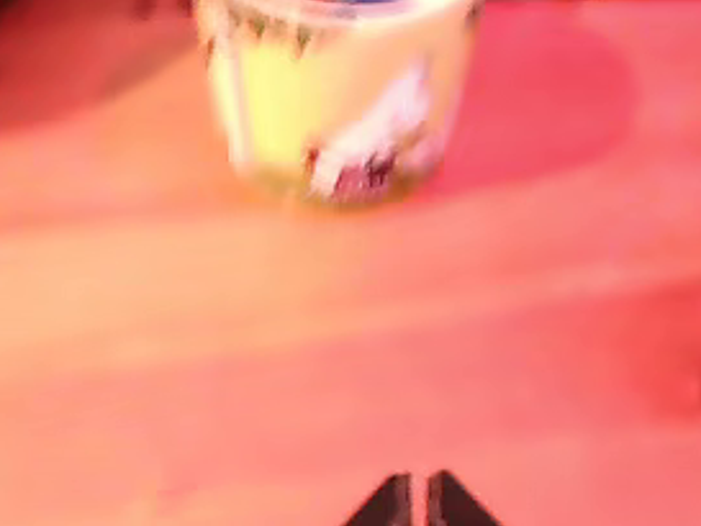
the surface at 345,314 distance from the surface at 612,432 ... 0.078m
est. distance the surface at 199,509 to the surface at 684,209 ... 0.172m
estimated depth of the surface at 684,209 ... 0.350m
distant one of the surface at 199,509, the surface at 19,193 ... The surface at 19,193
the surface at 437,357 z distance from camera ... 0.312m
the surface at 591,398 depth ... 0.305m
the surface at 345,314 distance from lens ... 0.320m
